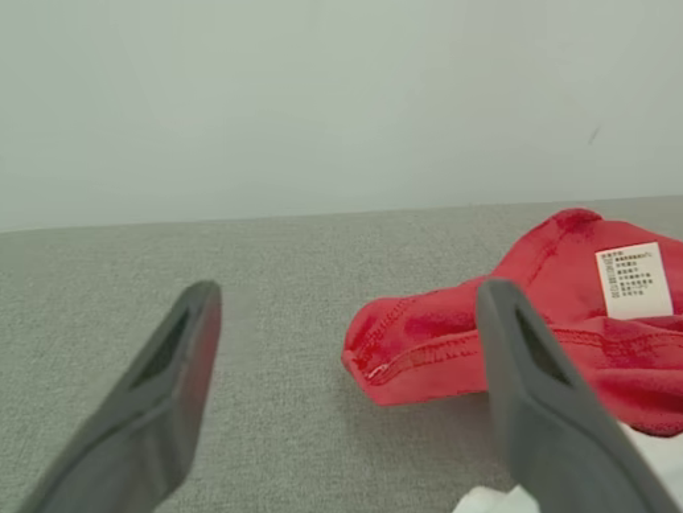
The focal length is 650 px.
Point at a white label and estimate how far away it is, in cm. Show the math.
Position in the image: (632, 266)
Edges: (603, 289), (665, 277)
Span in pixels = √((665 - 603)² + (289 - 277)²) = 63 px
Physical span ≈ 2.5 cm
Distance = focal length × physical span / span in pixels = 650 × 2.5 / 63 = 25.8 cm
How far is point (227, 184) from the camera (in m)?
0.585
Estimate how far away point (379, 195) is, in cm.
59.9
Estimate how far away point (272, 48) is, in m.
0.537
